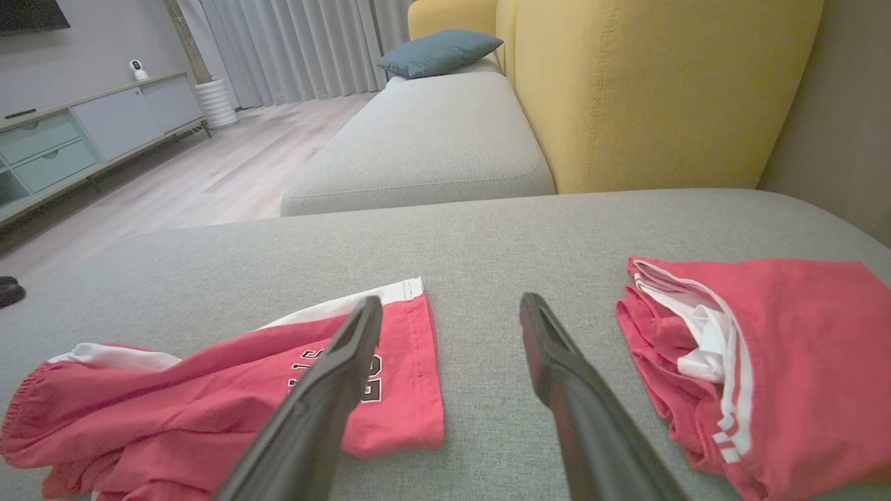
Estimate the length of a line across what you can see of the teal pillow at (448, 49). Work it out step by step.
Real size ≈ 52.0 cm
Endpoints: (386, 70), (492, 36)
Size in pixels = √((492 - 386)² + (70 - 36)²) = 111 px
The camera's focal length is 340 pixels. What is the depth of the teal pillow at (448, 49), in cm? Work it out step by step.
Distance = focal length × real size / size in pixels = 340 × 52.0 / 111 = 159.3 cm
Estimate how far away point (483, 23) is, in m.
2.349
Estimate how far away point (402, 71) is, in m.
1.571
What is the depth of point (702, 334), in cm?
20.7
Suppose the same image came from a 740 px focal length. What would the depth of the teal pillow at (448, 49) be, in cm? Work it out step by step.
Distance = focal length × real size / size in pixels = 740 × 52.0 / 111 = 346.7 cm
